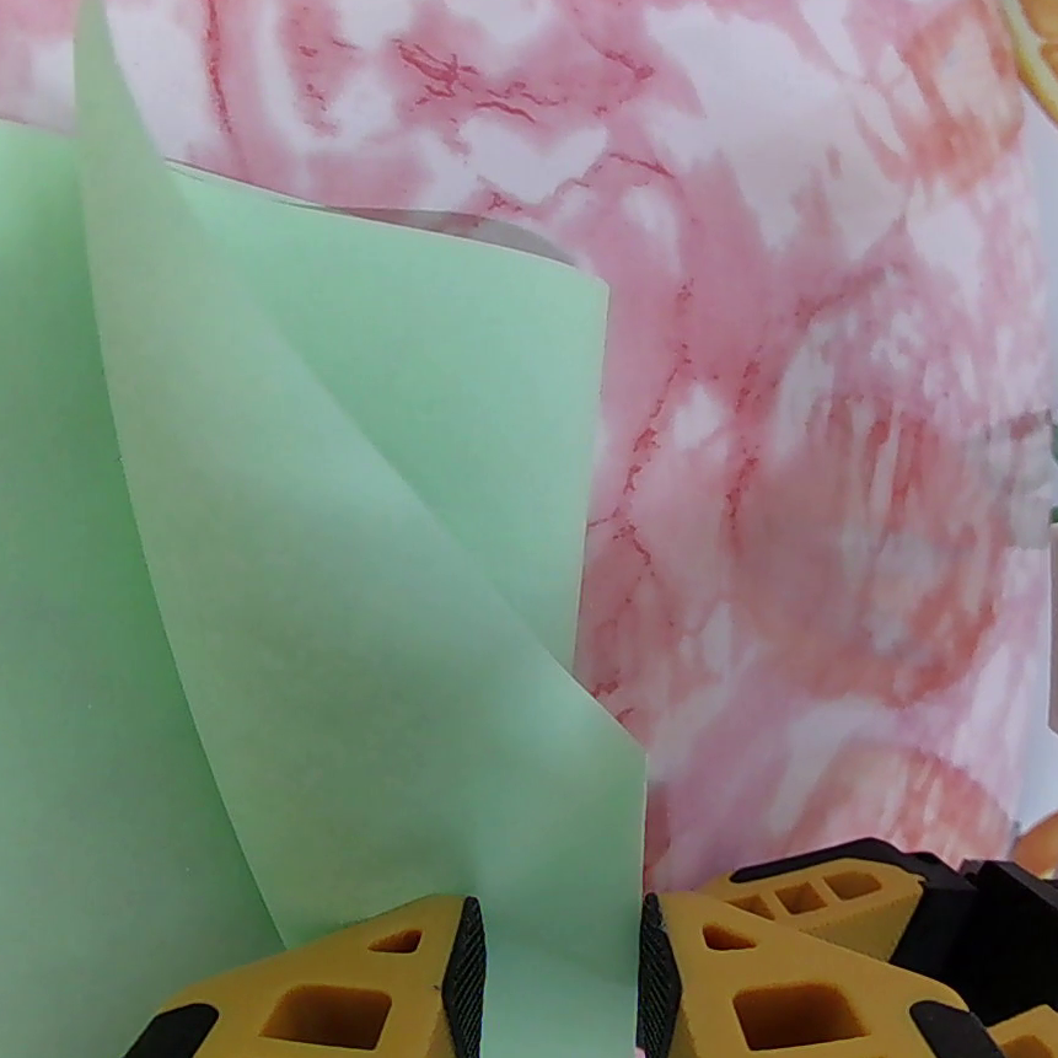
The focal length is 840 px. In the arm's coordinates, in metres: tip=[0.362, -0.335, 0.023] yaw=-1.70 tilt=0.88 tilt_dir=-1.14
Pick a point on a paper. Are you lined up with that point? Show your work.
Paper: pixel (358, 580)
Going straight down, the gripper lands at: (511, 900)
Error right in the picture ~ -0.018 m
Error up in the picture ~ 0.040 m
Picture right, in the arm's axes = (cos(yaw), sin(yaw)) = (cos(-1.70), sin(-1.70)) = (-0.129, -0.992)
Picture up, in the arm's axes = (-sin(yaw), cos(yaw)) = (0.992, -0.129)
Move = error right * picture right + error up * picture up = -0.018 * (-0.129, -0.992) + 0.040 * (0.992, -0.129) = (0.042, 0.013) m
Target = tip + move = (0.362, -0.335) + (0.042, 0.013) = (0.404, -0.322) m
Length of the move = sqrt(0.042**2 + 0.013**2) = 0.044 m
Lined up (within 0.02 m)? 0.044 >= 0.02, so no
